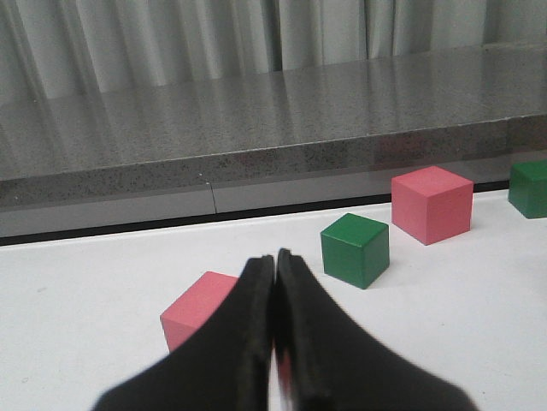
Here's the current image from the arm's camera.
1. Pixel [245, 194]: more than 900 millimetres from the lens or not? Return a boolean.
false
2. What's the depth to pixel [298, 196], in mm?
Estimated at 555 millimetres.
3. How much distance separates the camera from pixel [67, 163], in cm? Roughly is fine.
I'd say 56 centimetres.
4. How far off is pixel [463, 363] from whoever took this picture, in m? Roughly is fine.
The depth is 0.31 metres.
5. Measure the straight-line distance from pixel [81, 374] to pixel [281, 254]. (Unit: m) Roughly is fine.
Around 0.31 metres.
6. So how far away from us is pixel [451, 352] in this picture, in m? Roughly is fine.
Depth: 0.32 metres.
